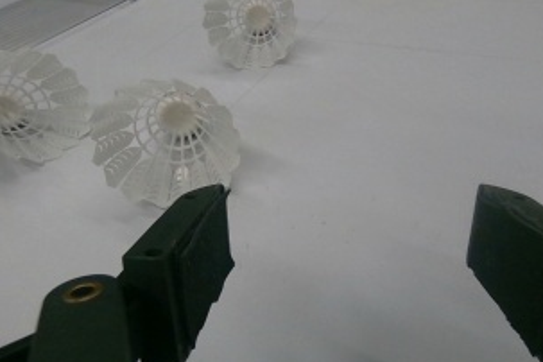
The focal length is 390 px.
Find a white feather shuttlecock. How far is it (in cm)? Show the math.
Position in the image: (27, 108)
Endpoints: (24, 51), (24, 158)
Size in pixels = 158 - 51 = 107 px
Actual size ≈ 6.1 cm
Depth = focal length * actual size / size in pixels = 390 * 6.1 / 107 = 22.2 cm
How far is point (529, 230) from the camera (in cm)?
7.7
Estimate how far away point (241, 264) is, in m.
0.163
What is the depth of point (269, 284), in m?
0.155
